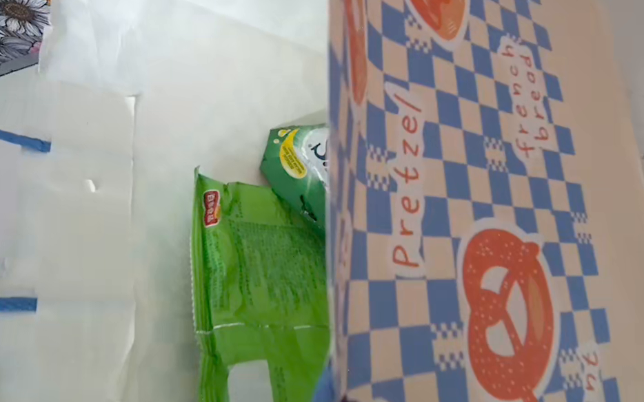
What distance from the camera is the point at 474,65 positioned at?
15.6cm

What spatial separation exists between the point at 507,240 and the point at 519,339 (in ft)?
0.095

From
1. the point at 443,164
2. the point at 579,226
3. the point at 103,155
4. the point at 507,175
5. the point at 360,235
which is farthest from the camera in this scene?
the point at 103,155

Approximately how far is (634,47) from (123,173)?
355 millimetres

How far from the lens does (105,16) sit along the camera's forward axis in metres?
0.244

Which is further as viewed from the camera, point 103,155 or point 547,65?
point 103,155

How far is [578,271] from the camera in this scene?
182 mm

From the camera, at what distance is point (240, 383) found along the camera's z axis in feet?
0.773

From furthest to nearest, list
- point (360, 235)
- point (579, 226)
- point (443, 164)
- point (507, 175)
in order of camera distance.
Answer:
point (579, 226)
point (507, 175)
point (443, 164)
point (360, 235)

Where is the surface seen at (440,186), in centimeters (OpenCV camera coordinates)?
(3.5, -0.4, 13.5)

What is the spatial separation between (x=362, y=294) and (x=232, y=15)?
233 millimetres

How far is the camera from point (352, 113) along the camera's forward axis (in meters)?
0.113

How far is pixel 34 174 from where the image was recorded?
220 mm

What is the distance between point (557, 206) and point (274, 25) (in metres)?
0.206

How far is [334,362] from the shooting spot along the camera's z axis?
3.77 inches

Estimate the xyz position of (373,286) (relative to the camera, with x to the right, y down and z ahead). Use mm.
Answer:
(12, 19, 112)

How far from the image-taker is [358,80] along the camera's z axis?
4.58 inches

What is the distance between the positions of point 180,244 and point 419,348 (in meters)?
0.168

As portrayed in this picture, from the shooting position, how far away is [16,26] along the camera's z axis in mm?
693

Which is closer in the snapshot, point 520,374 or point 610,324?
point 520,374

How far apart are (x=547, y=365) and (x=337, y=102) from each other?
0.113 meters

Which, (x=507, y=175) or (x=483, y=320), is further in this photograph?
(x=507, y=175)

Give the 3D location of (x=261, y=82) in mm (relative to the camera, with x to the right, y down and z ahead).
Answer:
(-39, -73, 301)
